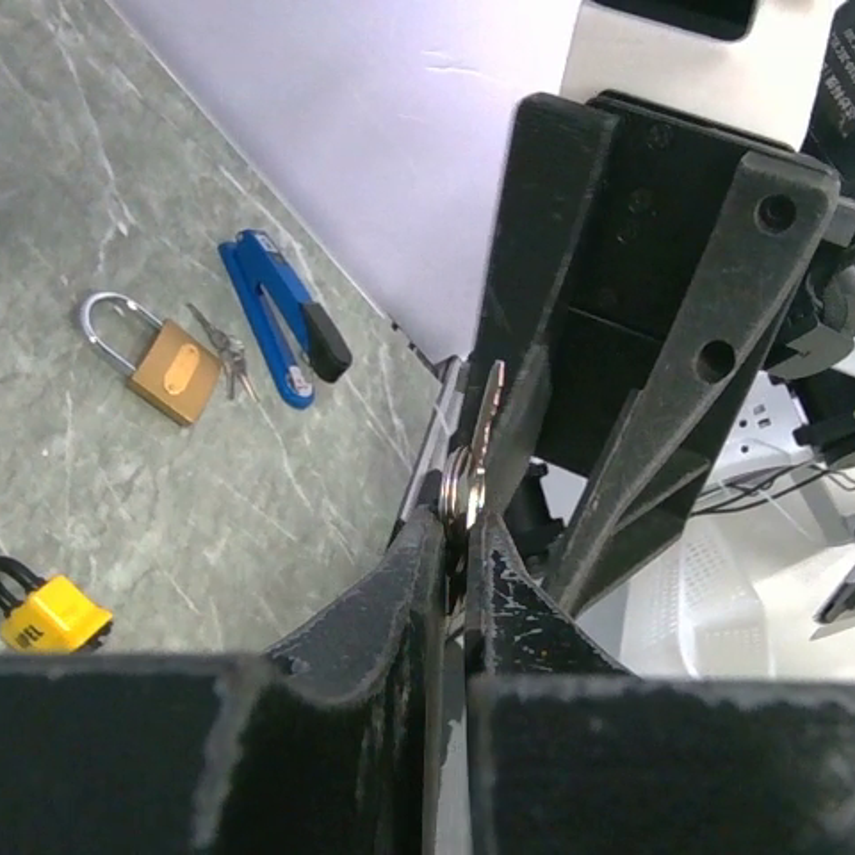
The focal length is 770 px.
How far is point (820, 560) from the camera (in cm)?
117.5
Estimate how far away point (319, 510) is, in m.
0.612
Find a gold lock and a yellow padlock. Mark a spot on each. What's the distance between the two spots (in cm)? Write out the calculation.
Gold lock: pixel (173, 378), depth ≈ 52.6 cm
Yellow padlock: pixel (54, 618), depth ≈ 36.7 cm
Offset in the image plane ≈ 12.7 cm
Depth offset = 52.6 - 36.7 = 15.9 cm
Distance = √(offset in the image plane² + depth offset²) = √(12.7² + 15.9²) = 20.3 cm
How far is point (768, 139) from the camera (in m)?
0.172
